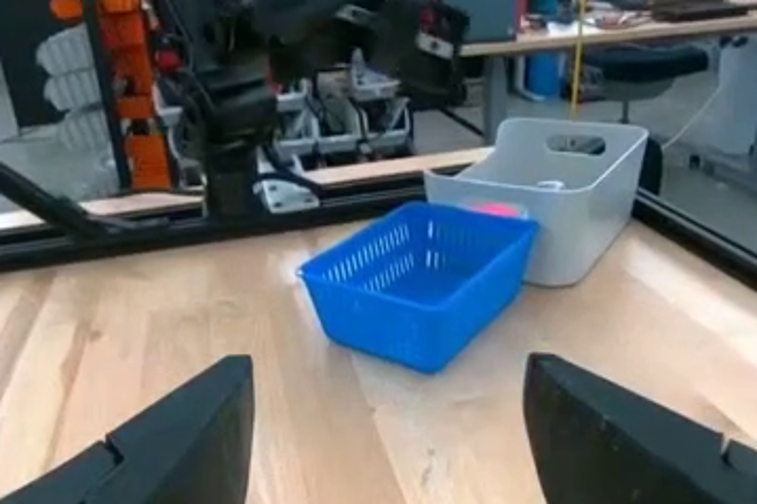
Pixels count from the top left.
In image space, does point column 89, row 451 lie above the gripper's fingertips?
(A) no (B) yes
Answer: A
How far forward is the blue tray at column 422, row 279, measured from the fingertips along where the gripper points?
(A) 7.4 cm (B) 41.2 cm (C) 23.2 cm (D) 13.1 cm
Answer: B
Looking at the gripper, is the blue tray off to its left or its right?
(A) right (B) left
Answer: A
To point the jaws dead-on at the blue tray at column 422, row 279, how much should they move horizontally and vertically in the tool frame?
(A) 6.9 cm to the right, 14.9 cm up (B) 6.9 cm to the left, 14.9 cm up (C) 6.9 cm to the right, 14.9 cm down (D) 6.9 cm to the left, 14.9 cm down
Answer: C
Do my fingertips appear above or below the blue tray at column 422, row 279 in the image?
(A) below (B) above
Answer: A
